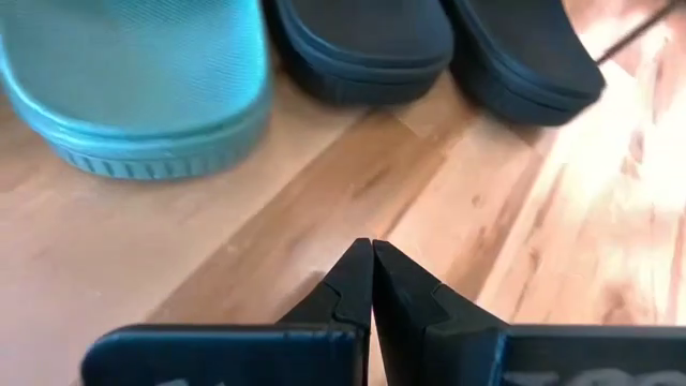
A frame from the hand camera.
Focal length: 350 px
> From where this photo was taken, how far away is point (432, 54), in cm? Answer in a sentence.
The camera sees point (432, 54) at a depth of 13.9 centimeters.
> Estimate the true distance between the green sole at (150, 87) and point (319, 121). Report lengths in cm. Answer in a sentence.
Taking depth into account, the green sole at (150, 87) and point (319, 121) are 6.4 centimeters apart.
> Estimate the distance between the camera and point (667, 83). Report lengths in cm. Answer in a sentence.
From the lens, point (667, 83) is about 27.1 centimeters away.
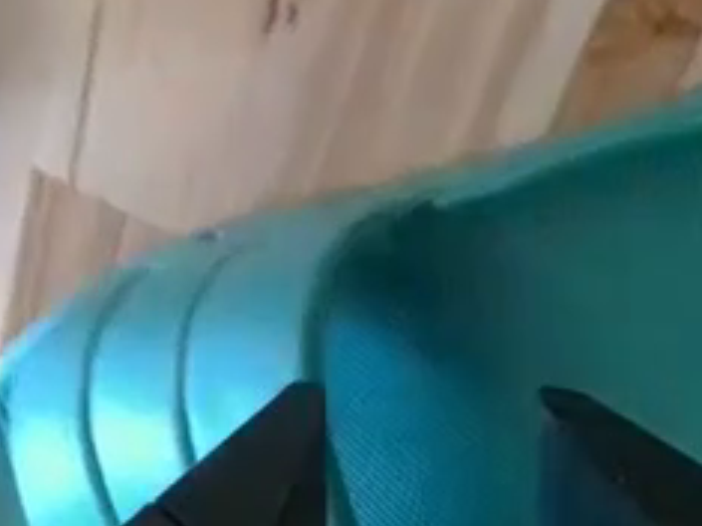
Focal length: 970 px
> From where this photo was taken, how far away is the slide at (425, 470), in cm? Answer in a sentence.
The camera sees the slide at (425, 470) at a depth of 15.7 centimeters.
> Estimate the true distance between point (147, 97) and the slide at (425, 470). Report lengths in cm. Answer in a sentence.
Taking depth into account, point (147, 97) and the slide at (425, 470) are 8.3 centimeters apart.
> Estimate the distance between the camera and point (31, 219). Report lengths in cm. Answer in a sentence.
From the lens, point (31, 219) is about 19.5 centimeters away.
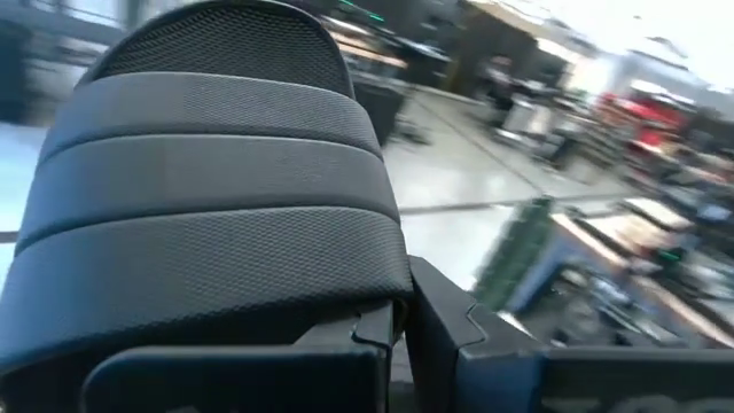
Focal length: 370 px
> From where this photo was taken, how far away is the black slide at (218, 196), in cm? Answer in a sentence.
The camera sees the black slide at (218, 196) at a depth of 7.8 centimeters.
> Estimate the true distance between the black slide at (218, 196) and point (65, 122). Report lengths in cm. Answer in a sentence.
Taking depth into account, the black slide at (218, 196) and point (65, 122) are 4.3 centimeters apart.
> Estimate the distance between the camera and point (65, 122). Report lengths in cm. Answer in a sentence.
From the lens, point (65, 122) is about 8.5 centimeters away.
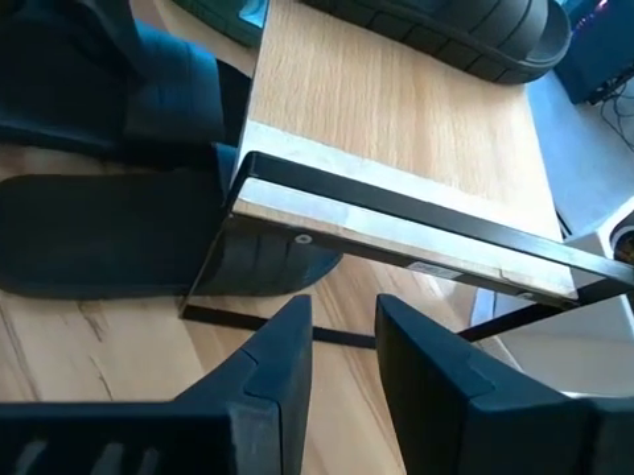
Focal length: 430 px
> From where this photo was taken, how far away is the shelf plank at (407, 147), in cm? Answer in a sentence.
The camera sees the shelf plank at (407, 147) at a depth of 25.7 centimeters.
> Estimate the true distance between point (565, 94) and the shelf plank at (407, 147). Report lengths in cm. Answer in a sentence.
Taking depth into account, point (565, 94) and the shelf plank at (407, 147) are 276.6 centimeters apart.
> Estimate the distance between the camera and point (309, 256). Report lengths in cm. Answer in a sentence.
From the lens, point (309, 256) is about 31.6 centimeters away.
